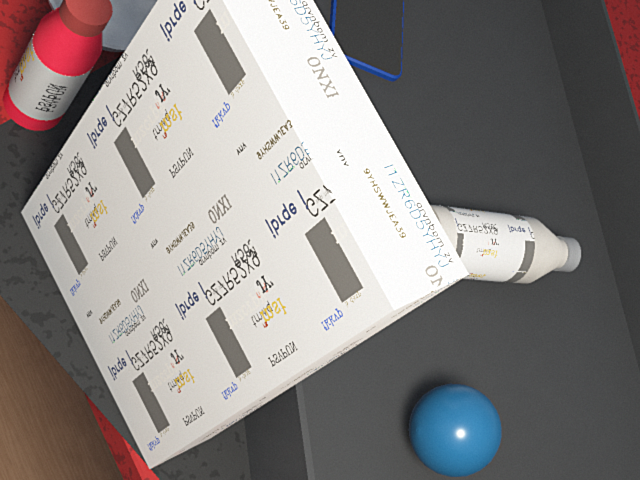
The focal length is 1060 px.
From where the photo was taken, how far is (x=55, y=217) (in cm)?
67.5

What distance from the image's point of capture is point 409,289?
18.39 inches

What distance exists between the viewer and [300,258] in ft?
1.63

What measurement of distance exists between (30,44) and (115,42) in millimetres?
120

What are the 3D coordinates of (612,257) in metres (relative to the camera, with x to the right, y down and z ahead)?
(0.270, 0.016, 0.983)

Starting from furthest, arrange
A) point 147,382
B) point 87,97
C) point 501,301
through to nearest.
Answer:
1. point 501,301
2. point 87,97
3. point 147,382

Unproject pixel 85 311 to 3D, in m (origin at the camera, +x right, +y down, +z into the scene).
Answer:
(-0.150, 0.046, 0.682)

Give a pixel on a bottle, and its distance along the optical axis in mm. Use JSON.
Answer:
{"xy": [505, 245], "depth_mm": 846}

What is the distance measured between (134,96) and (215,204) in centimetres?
7.8

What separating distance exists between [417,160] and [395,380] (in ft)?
0.68

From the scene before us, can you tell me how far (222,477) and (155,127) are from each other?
0.862ft

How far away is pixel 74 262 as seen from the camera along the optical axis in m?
0.67

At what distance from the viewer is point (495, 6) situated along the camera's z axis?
1.06m

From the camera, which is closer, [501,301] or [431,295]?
[431,295]

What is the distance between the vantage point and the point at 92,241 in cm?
64.7

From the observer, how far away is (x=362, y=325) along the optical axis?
1.569 ft

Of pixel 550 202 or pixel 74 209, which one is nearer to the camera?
pixel 74 209

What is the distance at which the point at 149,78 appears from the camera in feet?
1.80
